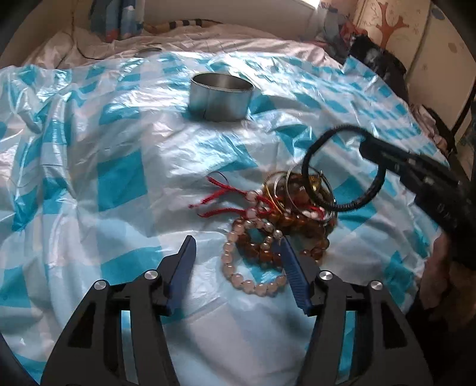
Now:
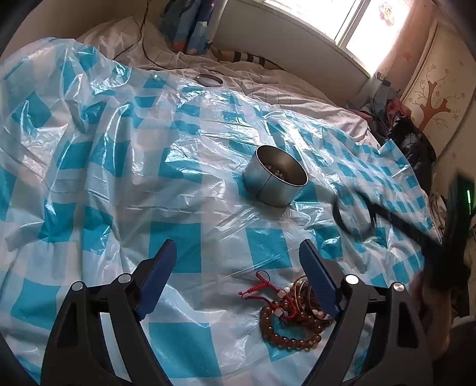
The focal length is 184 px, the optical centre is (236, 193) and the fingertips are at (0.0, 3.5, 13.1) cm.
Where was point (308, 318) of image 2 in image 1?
[298, 219]
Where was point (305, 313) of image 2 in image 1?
[290, 215]
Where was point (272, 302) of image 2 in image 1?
[244, 211]
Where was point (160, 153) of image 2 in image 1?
[100, 110]
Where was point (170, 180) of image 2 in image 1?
[110, 125]
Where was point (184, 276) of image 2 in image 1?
[132, 202]
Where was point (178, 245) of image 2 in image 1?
[124, 174]
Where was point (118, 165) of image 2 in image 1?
[67, 138]
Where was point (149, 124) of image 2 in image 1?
[92, 99]
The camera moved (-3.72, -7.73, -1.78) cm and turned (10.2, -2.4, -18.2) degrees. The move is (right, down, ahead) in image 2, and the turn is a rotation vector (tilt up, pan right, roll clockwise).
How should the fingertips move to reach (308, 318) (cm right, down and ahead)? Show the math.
In image 1: (298, 219)
Lens distortion: too large to triangulate
Estimated depth ≈ 15.9 cm
Right of the camera ≈ 8.2 cm
Down from the camera ≈ 14.2 cm
Offset = (right, down, depth) - fingertips = (8.2, 14.2, 15.9) - (0.0, 3.5, 13.1) = (8.2, 10.7, 2.8) cm
Between the fingers? no
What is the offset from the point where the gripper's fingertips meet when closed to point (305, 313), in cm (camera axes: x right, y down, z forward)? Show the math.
In image 1: (290, 215)
Lens distortion: too large to triangulate
Estimated depth ≈ 16.6 cm
Right of the camera ≈ 7.9 cm
Down from the camera ≈ 13.8 cm
Offset = (right, down, depth) - fingertips = (7.9, 13.8, 16.6) - (0.0, 3.5, 13.1) = (7.9, 10.3, 3.5) cm
Between the fingers? no
